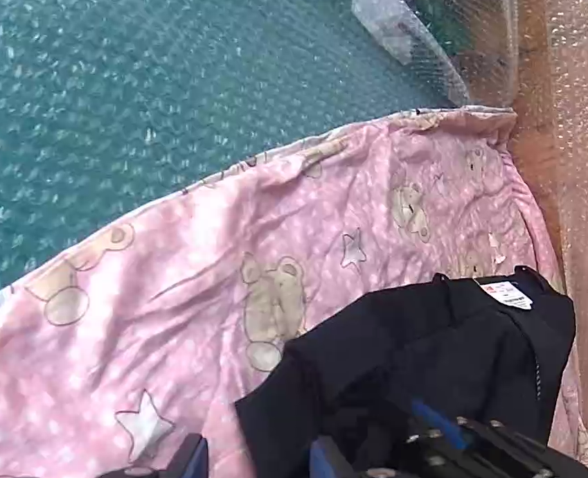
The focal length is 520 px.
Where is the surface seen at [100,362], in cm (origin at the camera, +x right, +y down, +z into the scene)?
(-7.5, 4.6, 18.5)

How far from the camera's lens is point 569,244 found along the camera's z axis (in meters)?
0.531

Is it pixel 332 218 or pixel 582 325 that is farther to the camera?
pixel 582 325

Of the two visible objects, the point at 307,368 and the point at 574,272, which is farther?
the point at 574,272

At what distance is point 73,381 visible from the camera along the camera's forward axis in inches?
6.88

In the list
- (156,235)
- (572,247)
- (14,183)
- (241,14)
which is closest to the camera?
(14,183)

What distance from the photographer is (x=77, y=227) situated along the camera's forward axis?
202 millimetres

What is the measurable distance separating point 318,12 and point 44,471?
0.376 meters

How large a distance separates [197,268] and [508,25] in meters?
0.439

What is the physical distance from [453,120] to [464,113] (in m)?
0.020

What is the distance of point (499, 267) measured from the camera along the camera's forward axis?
551 millimetres

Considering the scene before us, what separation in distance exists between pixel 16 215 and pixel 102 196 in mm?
42

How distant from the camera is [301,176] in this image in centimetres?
31.2

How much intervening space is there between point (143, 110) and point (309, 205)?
0.115m

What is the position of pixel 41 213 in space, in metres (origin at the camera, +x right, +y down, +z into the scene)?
(-0.101, -0.013, 0.191)

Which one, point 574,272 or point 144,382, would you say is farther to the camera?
point 574,272

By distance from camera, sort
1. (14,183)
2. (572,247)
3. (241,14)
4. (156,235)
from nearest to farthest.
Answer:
(14,183) → (156,235) → (241,14) → (572,247)

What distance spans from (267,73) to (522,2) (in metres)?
0.302

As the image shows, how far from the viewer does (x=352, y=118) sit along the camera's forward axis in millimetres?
393

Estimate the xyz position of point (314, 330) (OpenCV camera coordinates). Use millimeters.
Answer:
(11, 49, 274)

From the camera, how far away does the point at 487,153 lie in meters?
0.573

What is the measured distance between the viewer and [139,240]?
0.700ft

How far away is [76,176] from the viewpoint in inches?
8.11
